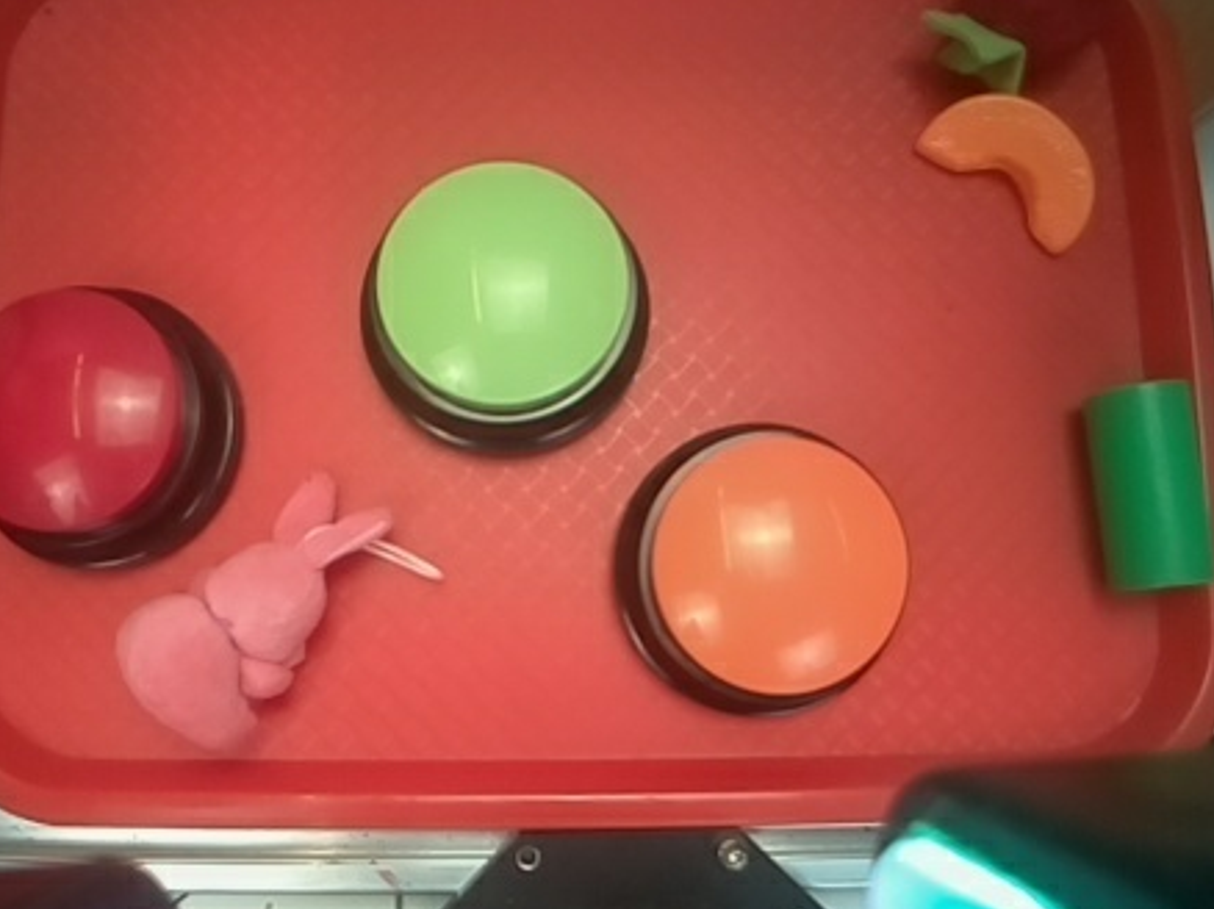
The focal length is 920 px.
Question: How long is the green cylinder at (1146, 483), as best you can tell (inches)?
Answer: 2.4 inches

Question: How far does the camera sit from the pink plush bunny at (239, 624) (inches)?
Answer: 9.8 inches

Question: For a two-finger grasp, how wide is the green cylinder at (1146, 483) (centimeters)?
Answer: 3.2 centimeters

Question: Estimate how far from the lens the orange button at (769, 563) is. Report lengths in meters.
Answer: 0.246 meters

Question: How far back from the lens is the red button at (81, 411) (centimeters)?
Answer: 24.4 centimeters

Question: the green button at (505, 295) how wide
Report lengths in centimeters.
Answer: 7.9 centimeters

